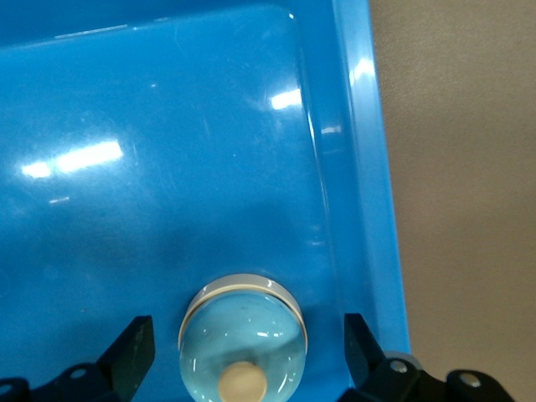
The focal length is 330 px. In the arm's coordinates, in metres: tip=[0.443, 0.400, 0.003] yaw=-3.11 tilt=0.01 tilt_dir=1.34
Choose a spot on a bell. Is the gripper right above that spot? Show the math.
Bell: at (244, 331)
Going straight down, the gripper lands at: (248, 320)
Gap right in the picture ≈ 0.000 m
Gap up in the picture ≈ 0.007 m (measured in the arm's xy plane; from this camera angle, the point appears below the landing spot)
Picture right, in the arm's axes = (cos(yaw), sin(yaw)) = (cos(-3.11), sin(-3.11)) = (-1.000, -0.032)
Picture up, in the arm's axes = (-sin(yaw), cos(yaw)) = (0.032, -1.000)
Move = gap right × picture right + gap up × picture up = 0.000 × (-1.000, -0.032) + 0.007 × (0.032, -1.000) = (0.000, -0.007) m
Target = tip + move = (0.443, 0.400) + (0.000, -0.007) = (0.443, 0.393) m
Distance to move = √(0.000² + (-0.007)²) = 0.007 m
Lined up (within 0.02 m)? 0.007 < 0.02, so yes
